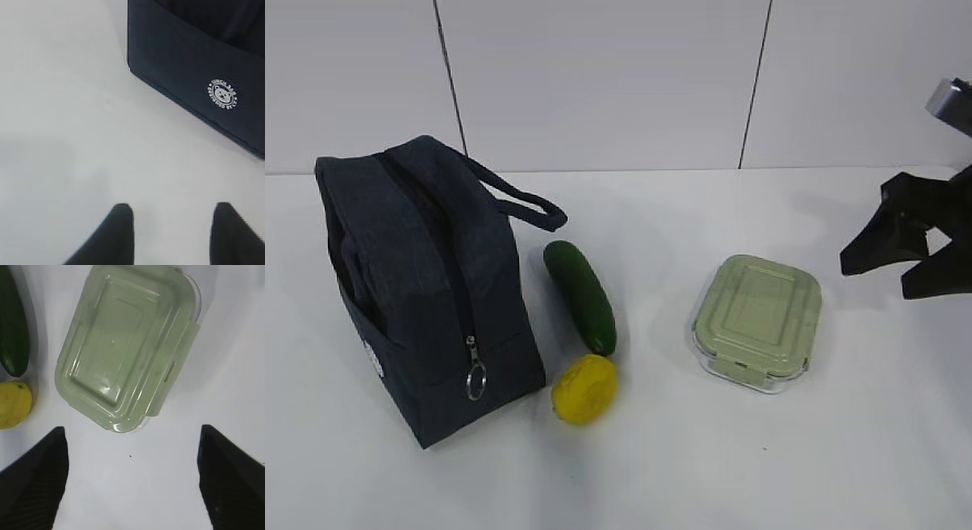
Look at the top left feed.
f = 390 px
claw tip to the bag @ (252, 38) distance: 23.9 cm.
